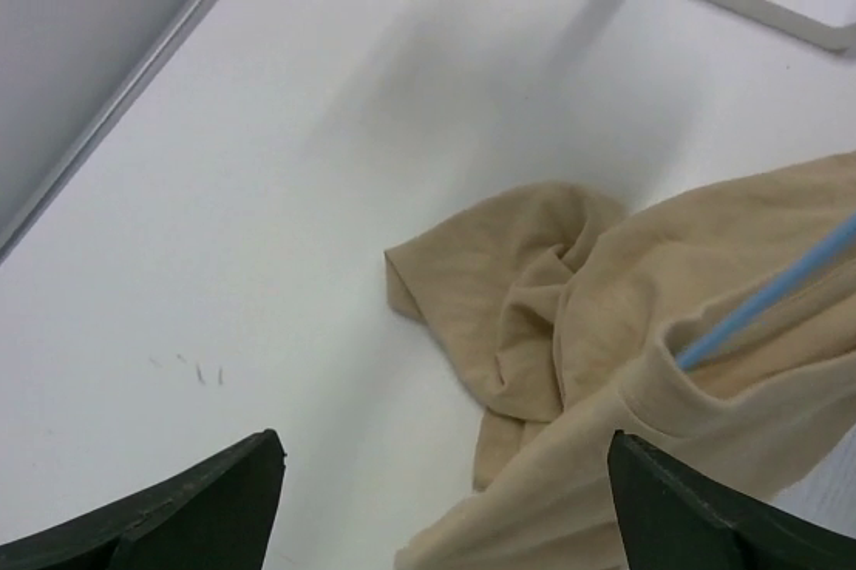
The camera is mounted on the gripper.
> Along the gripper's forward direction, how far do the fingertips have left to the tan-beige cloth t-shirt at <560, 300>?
19.2 cm
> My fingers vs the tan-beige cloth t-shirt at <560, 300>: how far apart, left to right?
right: 6.3 cm
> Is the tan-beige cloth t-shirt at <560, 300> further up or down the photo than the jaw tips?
up
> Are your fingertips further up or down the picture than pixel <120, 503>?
up
